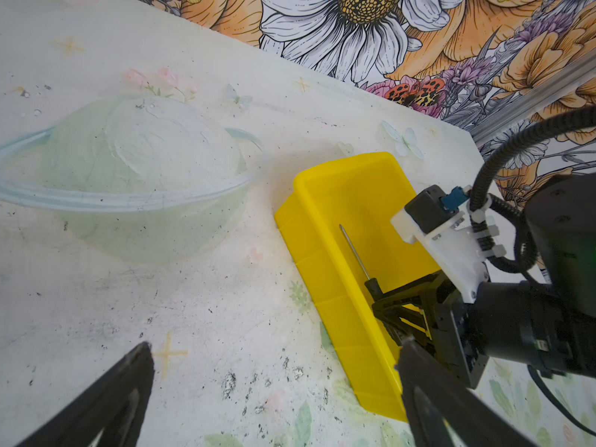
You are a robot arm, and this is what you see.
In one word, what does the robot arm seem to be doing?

Grasping

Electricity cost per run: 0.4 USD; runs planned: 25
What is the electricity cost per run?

The electricity cost per run is 0.4 USD.

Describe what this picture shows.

A black robot arm reaches into a yellow plastic bin holding a thin tool with a metal shaft, on a pale floral-patterned surface with a clear rounded object nearby.

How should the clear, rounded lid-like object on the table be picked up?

Grip it gently by its rim and lift it slowly so it doesn't slip or crack.

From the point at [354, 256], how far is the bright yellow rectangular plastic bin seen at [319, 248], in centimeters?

~11.0cm

